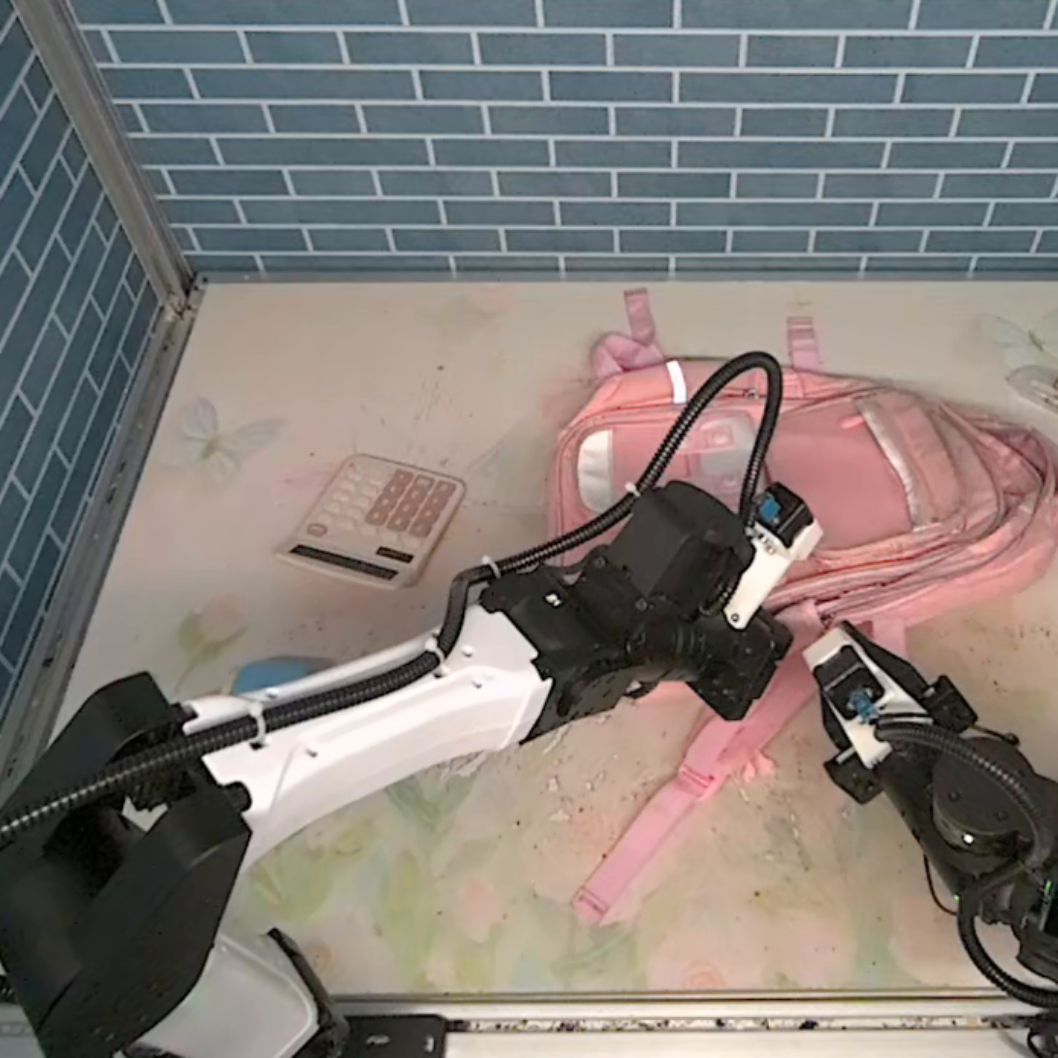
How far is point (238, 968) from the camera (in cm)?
55.0
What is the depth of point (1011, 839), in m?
0.619
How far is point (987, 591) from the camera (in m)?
0.852
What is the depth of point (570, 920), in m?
0.821
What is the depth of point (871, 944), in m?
0.813
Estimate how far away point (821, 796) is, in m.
0.878
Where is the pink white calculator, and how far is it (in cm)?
(375, 519), 101.1 cm
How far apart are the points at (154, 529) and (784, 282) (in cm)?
68.7
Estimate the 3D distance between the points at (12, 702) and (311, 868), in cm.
33.9
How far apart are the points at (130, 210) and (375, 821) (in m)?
0.690
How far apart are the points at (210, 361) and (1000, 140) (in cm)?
84.4
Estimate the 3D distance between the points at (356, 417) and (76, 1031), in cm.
72.3
